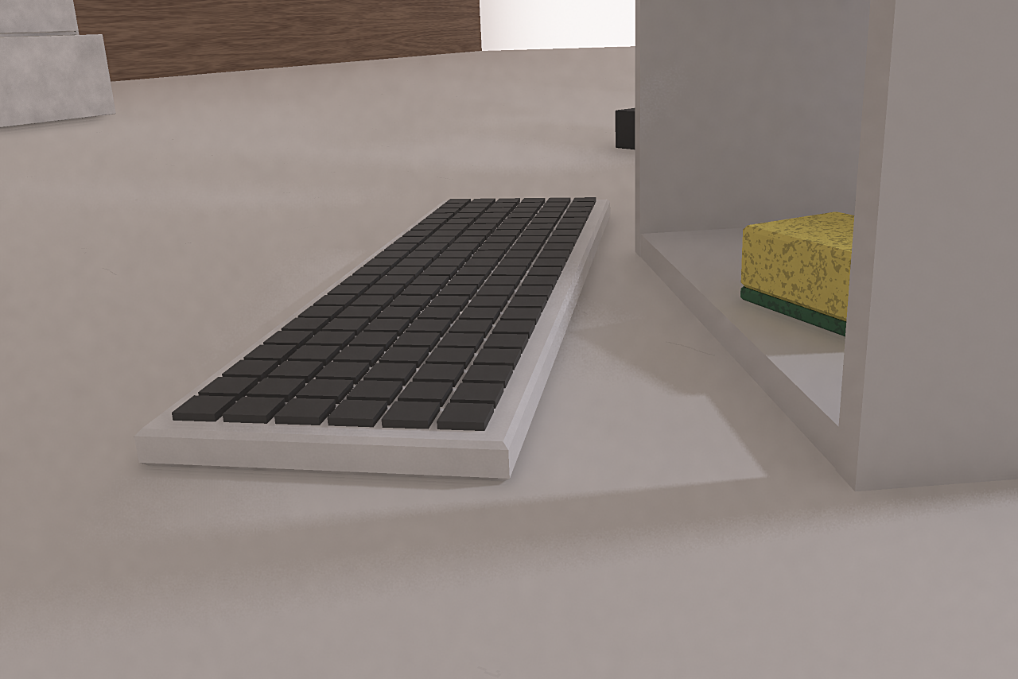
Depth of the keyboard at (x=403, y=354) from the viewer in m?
It's roughly 0.374 meters from the lens.
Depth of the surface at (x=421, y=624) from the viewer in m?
It's roughly 0.232 meters from the lens.
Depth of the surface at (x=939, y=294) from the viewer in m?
It's roughly 0.268 meters from the lens.
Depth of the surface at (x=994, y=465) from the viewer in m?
It's roughly 0.288 meters from the lens.
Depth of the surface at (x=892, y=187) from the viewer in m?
It's roughly 0.257 meters from the lens.
